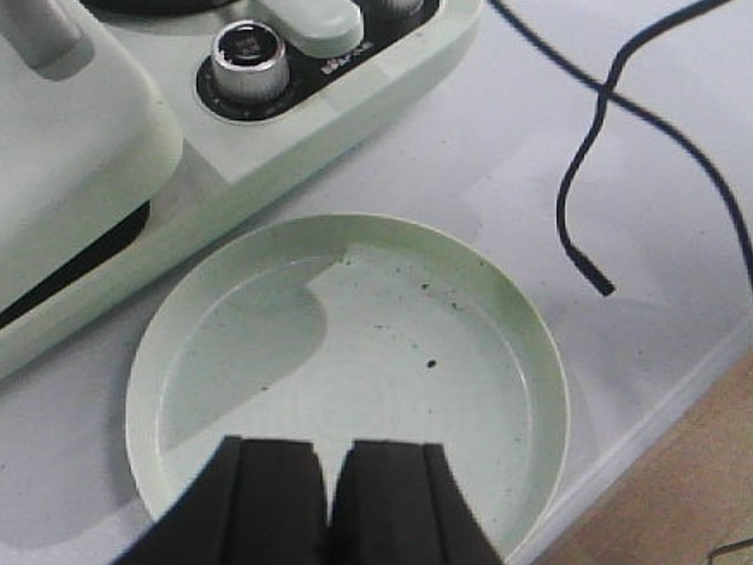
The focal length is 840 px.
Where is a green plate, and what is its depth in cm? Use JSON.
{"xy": [329, 331], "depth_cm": 38.8}
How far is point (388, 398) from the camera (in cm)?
37.2
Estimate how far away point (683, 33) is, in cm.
48.5
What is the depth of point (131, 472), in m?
0.360
